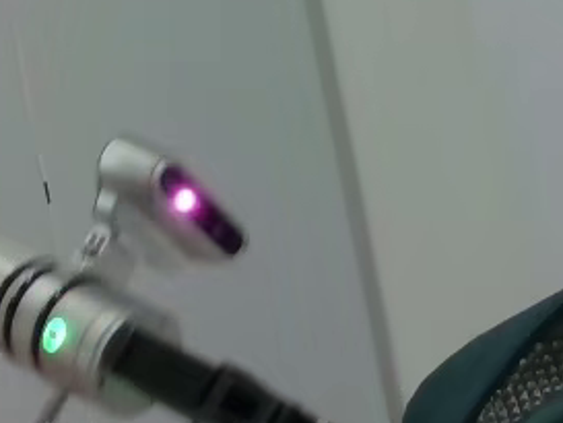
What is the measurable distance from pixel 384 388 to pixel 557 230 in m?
0.483

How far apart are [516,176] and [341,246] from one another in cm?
42.2

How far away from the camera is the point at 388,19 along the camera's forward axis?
1.231 meters

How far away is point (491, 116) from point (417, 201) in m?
0.207

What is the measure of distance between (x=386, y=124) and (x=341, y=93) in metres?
0.127

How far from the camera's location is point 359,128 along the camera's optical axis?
1.360 m

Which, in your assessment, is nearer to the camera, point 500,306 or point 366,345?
point 500,306

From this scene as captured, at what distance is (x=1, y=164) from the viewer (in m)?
1.410

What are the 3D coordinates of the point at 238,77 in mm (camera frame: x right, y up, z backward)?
(-50, 155, -1439)

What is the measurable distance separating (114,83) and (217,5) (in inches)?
5.92

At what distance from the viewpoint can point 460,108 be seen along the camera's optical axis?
1.111 metres

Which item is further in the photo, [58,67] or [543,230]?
[58,67]

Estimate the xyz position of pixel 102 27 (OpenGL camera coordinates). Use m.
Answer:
(-0.207, 0.212, -1.434)

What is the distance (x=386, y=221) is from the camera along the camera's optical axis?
1.338 meters

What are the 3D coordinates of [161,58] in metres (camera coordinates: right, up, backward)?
(-0.138, 0.176, -1.436)

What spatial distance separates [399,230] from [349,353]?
194mm

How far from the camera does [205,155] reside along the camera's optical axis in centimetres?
143.1

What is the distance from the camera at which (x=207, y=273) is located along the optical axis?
1.421m

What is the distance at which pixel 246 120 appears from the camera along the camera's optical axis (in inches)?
56.54

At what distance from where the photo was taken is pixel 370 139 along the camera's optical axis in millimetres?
1333

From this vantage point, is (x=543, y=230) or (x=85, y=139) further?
(x=85, y=139)
